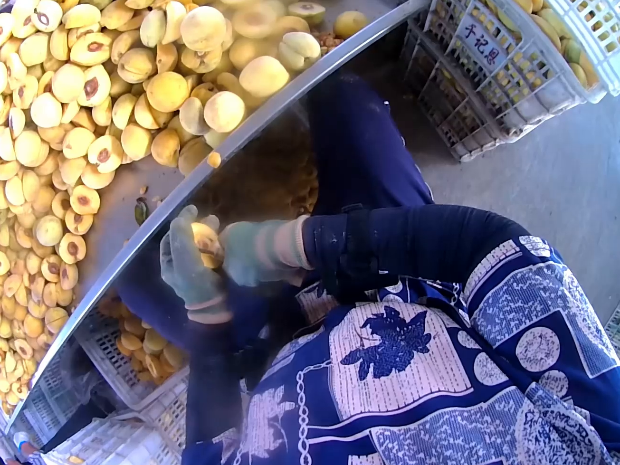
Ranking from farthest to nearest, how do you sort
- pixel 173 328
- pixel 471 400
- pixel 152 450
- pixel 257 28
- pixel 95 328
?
pixel 95 328
pixel 152 450
pixel 173 328
pixel 257 28
pixel 471 400

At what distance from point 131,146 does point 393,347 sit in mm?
447

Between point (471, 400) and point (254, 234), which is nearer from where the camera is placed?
point (471, 400)

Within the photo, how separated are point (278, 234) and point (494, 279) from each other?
0.205 meters

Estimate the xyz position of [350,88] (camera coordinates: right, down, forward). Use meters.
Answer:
(0.065, -0.211, 0.390)

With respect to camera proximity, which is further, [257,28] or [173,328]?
[173,328]

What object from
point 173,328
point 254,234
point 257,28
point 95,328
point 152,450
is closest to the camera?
point 254,234

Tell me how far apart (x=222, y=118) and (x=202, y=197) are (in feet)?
1.391

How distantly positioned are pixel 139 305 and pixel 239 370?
225mm

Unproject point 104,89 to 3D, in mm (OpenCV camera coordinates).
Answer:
(-308, -232, 329)

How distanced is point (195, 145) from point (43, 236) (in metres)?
0.371

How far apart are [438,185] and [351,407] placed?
73.8cm

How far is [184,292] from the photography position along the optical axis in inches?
12.50

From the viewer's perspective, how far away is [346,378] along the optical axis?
0.208 metres

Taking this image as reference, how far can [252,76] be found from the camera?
1.121ft

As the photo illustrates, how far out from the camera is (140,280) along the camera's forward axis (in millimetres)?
420

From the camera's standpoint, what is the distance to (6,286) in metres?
0.384

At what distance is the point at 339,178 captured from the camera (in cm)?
41.7

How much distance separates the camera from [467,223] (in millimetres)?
218

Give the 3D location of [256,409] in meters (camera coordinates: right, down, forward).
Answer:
(-0.045, 0.167, 0.235)

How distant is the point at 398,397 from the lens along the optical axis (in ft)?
0.563

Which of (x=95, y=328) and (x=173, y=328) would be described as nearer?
(x=173, y=328)

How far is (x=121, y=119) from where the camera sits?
362mm
